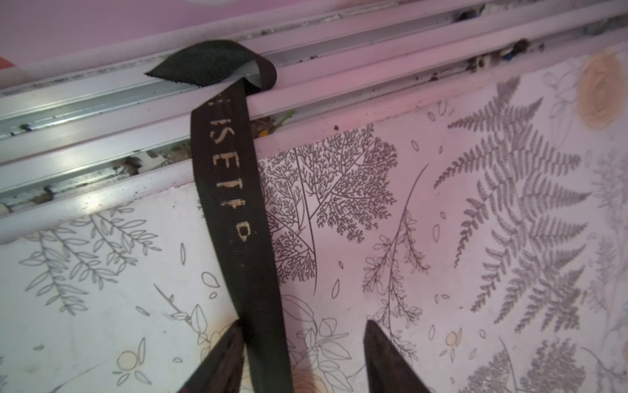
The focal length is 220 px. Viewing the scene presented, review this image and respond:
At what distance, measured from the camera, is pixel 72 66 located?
11.0 centimetres

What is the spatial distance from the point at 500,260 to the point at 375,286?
3.11 inches

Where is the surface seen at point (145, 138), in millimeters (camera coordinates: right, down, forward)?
(-72, -29, 99)

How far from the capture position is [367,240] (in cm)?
10.8

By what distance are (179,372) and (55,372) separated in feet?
0.149

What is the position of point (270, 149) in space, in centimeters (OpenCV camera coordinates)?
(-1.6, -2.3, 9.8)

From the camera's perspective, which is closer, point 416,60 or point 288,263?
point 288,263

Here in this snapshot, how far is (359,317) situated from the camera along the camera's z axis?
4.37 inches

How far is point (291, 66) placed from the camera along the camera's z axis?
129 mm

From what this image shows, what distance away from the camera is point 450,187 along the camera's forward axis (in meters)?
0.115

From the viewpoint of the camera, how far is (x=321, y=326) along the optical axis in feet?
0.351

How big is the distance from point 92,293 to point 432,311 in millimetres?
159

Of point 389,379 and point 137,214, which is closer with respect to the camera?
point 389,379

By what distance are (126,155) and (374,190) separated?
115 mm

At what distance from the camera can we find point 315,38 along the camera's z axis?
0.441 feet

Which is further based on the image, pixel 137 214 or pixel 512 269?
pixel 512 269

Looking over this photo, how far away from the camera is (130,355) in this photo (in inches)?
3.59
